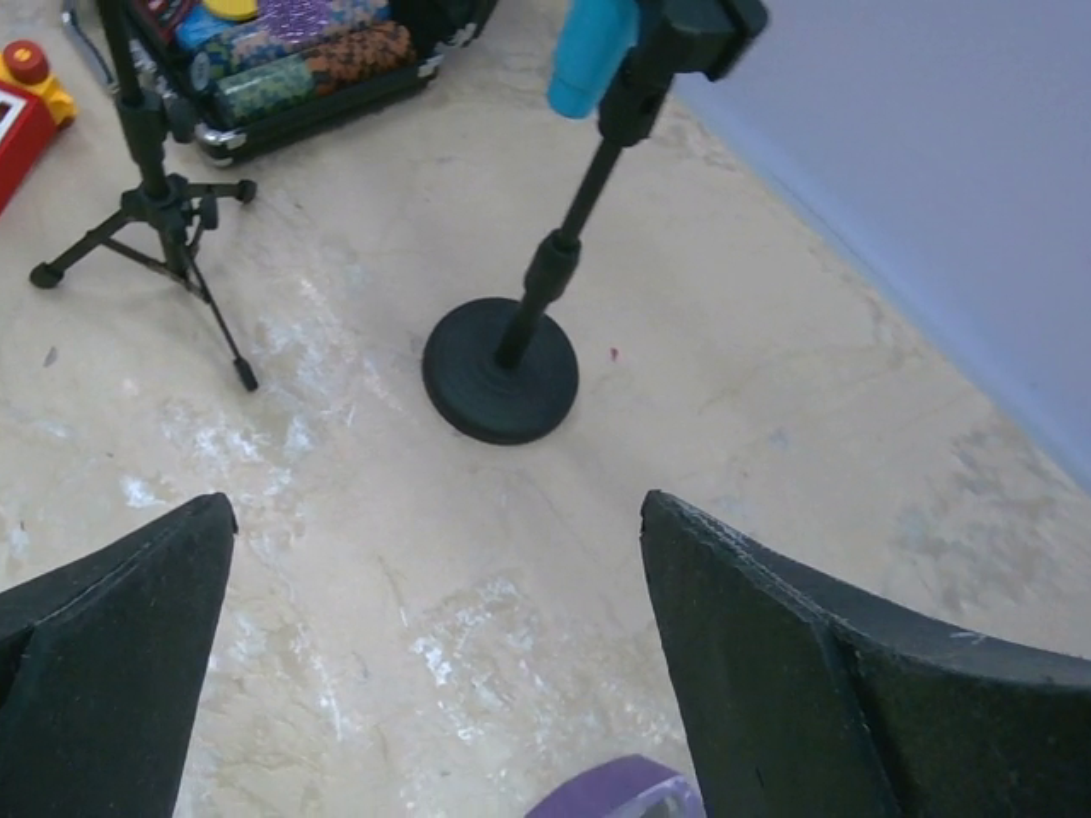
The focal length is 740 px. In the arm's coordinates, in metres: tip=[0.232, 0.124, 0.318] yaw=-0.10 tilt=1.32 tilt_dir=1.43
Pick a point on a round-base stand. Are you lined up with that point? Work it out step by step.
Round-base stand: pixel (505, 404)
Spot straight below the gripper: (356, 728)
Error right in the image ≈ 0.087 m
Error up in the image ≈ 0.199 m
Image right, in the arm's axes = (cos(yaw), sin(yaw)) = (cos(-0.10), sin(-0.10)) = (0.995, -0.100)
Image up, in the arm's axes = (-sin(yaw), cos(yaw)) = (0.100, 0.995)
Move = error right × image right + error up × image up = 0.087 × (0.995, -0.100) + 0.199 × (0.100, 0.995) = (0.106, 0.189) m
New position = tip + move = (0.232, 0.124) + (0.106, 0.189) = (0.338, 0.313) m
Length of the move = √(0.106² + 0.189²) = 0.217 m
Lined up (within 0.02 m)? 0.217 ≥ 0.02, so no
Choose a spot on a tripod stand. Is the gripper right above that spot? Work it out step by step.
Tripod stand: pixel (169, 203)
Spot straight below the gripper: (356, 728)
Error right in the image ≈ -0.126 m
Error up in the image ≈ 0.263 m
Image right, in the arm's axes = (cos(yaw), sin(yaw)) = (cos(-0.10), sin(-0.10)) = (0.995, -0.100)
Image up, in the arm's axes = (-sin(yaw), cos(yaw)) = (0.100, 0.995)
Move = error right × image right + error up × image up = -0.126 × (0.995, -0.100) + 0.263 × (0.100, 0.995) = (-0.099, 0.274) m
New position = tip + move = (0.232, 0.124) + (-0.099, 0.274) = (0.133, 0.398) m
Length of the move = √((-0.099)² + 0.274²) = 0.291 m
Lined up (within 0.02 m)? 0.291 ≥ 0.02, so no
